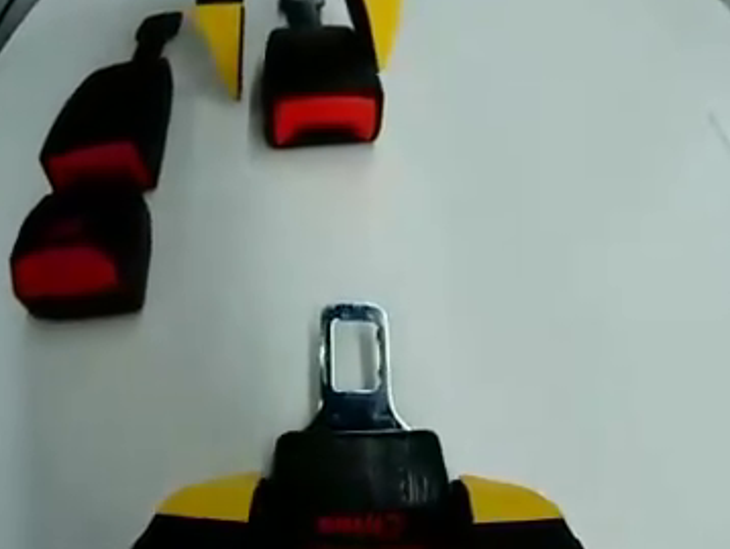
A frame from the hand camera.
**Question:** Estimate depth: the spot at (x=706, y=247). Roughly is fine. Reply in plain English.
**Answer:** The spot at (x=706, y=247) has a depth from the camera of 20 centimetres.

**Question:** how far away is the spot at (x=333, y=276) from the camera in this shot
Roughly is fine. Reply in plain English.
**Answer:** The depth of the spot at (x=333, y=276) is 16 centimetres.

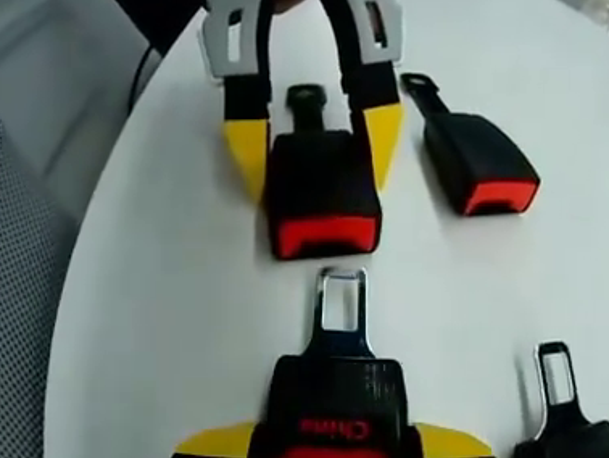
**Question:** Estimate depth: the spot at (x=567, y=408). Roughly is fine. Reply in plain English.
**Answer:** The spot at (x=567, y=408) has a depth from the camera of 10 centimetres.

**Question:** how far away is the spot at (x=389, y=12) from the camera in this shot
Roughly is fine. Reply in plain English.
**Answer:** The depth of the spot at (x=389, y=12) is 15 centimetres.

